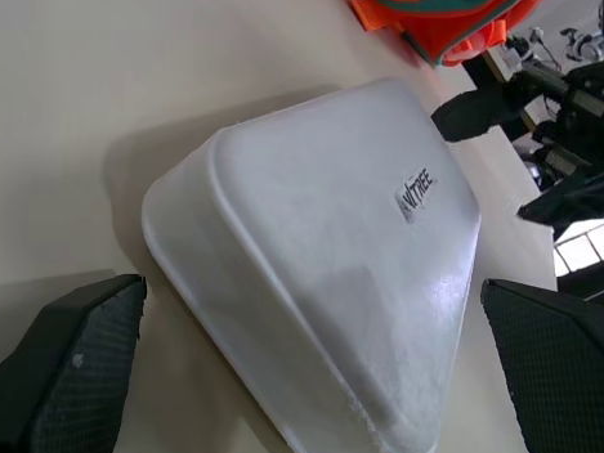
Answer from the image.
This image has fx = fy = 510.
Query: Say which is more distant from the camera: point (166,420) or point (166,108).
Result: point (166,108)
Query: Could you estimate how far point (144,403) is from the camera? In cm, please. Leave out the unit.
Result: 9.5
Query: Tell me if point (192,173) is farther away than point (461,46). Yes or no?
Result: No
